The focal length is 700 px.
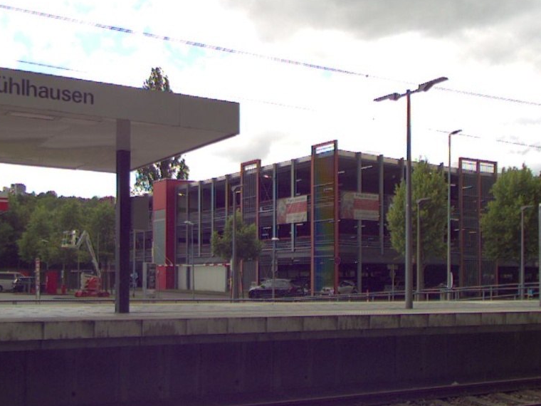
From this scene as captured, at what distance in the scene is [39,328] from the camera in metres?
7.36

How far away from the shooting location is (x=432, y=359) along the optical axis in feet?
39.1

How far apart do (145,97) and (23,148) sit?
3.01 meters

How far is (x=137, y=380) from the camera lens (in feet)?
28.6

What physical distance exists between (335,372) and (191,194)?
6660cm

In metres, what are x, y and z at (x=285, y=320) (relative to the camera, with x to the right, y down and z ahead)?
(0.18, 1.50, 9.30)

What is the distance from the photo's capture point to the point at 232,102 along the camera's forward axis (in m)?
9.50

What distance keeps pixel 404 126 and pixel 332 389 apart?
22.7 feet

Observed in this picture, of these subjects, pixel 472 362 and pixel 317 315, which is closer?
pixel 317 315

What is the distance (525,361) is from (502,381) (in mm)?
2914

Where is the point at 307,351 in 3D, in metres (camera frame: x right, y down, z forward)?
(0.54, 2.12, 10.38)

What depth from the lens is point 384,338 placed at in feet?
37.0

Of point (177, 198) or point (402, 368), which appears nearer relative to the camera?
point (402, 368)

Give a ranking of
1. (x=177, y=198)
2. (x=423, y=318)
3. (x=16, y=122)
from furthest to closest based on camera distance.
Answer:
1. (x=177, y=198)
2. (x=423, y=318)
3. (x=16, y=122)

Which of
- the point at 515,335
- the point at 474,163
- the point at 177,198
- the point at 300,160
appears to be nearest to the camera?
the point at 515,335

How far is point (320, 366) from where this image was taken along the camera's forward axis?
10496 millimetres

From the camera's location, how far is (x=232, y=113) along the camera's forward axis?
951 centimetres

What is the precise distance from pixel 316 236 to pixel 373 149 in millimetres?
8168

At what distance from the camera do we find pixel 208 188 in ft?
226

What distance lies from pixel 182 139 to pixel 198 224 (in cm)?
6087

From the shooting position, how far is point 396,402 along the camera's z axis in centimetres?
905

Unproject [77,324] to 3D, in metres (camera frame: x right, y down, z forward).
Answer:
(-2.18, 1.30, 7.63)

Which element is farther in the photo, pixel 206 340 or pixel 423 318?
pixel 423 318
